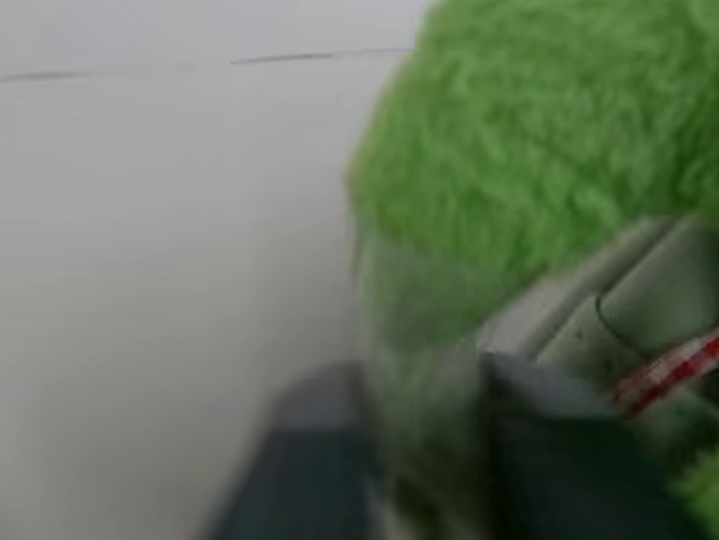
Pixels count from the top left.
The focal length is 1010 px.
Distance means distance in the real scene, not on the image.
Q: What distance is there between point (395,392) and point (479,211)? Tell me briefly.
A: ~0.019 metres
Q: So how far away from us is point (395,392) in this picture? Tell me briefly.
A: Maybe 0.090 metres.
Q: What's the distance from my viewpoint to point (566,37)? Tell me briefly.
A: It's about 0.080 metres away.
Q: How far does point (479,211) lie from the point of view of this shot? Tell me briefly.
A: The depth is 0.081 metres.
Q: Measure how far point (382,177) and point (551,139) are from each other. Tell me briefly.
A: 0.014 metres or so.
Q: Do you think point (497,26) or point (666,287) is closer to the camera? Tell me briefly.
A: Point (497,26).
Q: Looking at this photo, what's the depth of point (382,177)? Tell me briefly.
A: It's about 0.084 metres away.
